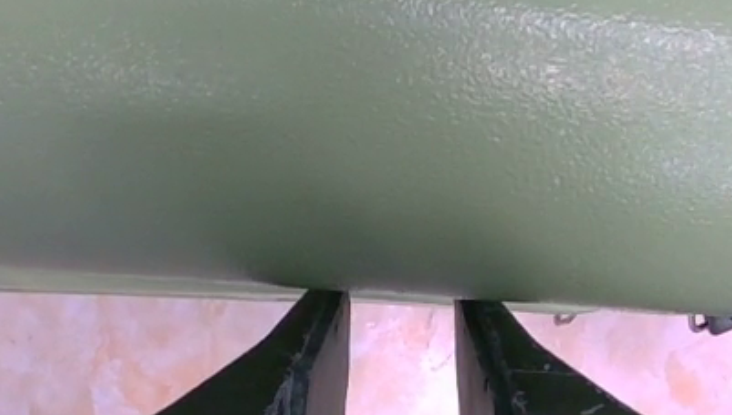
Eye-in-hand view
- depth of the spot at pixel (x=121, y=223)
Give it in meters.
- About 0.110 metres.
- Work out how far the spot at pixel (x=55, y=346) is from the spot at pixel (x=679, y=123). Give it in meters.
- About 0.280 metres.
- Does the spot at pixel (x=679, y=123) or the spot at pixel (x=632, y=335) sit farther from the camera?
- The spot at pixel (x=632, y=335).
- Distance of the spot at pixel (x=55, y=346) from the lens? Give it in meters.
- About 0.317 metres.
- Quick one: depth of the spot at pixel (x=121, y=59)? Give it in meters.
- About 0.095 metres.
